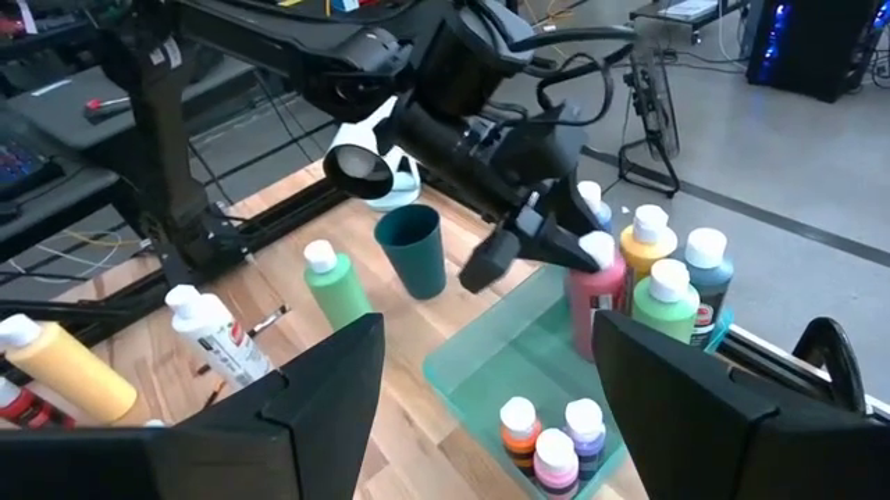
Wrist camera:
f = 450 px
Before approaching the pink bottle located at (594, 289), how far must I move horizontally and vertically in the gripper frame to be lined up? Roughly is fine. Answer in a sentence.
The alignment correction needed for the pink bottle located at (594, 289) in gripper coordinates is 11 cm to the right and 12 cm down.
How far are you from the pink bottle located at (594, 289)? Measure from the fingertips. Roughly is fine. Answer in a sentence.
The pink bottle located at (594, 289) lies roughly 31 cm from the fingertips.
